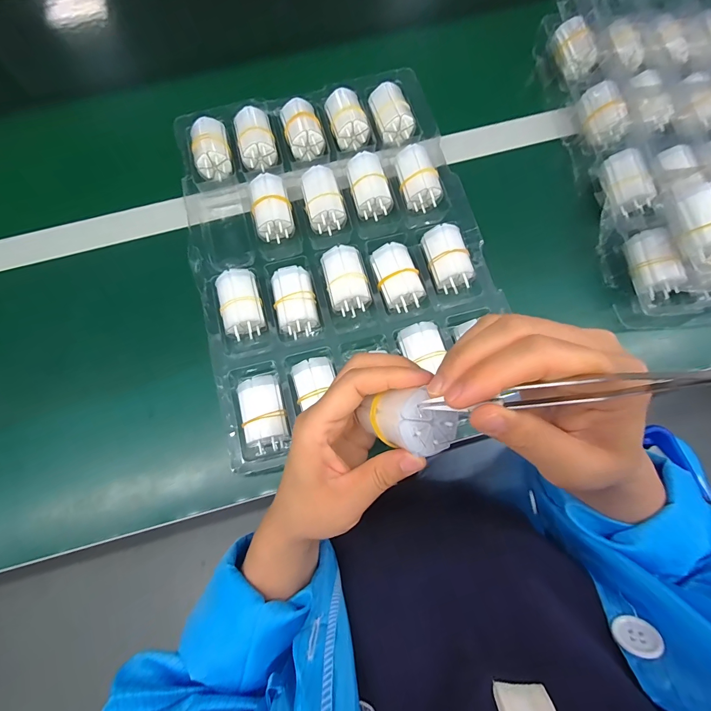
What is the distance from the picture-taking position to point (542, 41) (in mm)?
446

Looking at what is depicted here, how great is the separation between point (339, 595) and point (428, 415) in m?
0.130

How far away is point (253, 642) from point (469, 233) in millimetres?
375

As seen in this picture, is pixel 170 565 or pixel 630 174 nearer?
pixel 630 174

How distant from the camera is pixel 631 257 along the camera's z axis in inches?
14.33

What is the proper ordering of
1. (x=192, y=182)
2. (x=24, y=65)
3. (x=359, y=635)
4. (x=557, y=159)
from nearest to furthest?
(x=359, y=635) → (x=192, y=182) → (x=557, y=159) → (x=24, y=65)

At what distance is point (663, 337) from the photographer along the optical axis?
36.9 cm

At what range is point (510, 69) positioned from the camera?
47.3 cm

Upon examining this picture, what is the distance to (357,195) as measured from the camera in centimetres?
36.6

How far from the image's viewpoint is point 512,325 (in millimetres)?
159

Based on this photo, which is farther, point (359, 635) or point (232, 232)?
point (232, 232)

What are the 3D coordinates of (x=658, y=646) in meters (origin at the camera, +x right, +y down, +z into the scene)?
(0.144, 0.139, 0.174)

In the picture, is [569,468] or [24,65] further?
[24,65]

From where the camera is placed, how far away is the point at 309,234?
361 mm

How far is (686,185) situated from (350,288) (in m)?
0.352

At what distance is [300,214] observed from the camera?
36.1 cm

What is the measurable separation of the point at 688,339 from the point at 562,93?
306 mm

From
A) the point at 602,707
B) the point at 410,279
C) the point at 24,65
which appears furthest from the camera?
the point at 24,65

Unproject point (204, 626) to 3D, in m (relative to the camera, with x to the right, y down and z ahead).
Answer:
(-0.101, 0.179, 0.227)

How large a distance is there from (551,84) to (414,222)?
0.252m

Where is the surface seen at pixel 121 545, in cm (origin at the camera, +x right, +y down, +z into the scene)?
(-53.7, 43.3, 77.9)

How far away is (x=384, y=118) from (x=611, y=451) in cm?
38.8

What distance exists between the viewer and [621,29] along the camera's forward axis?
0.417 m
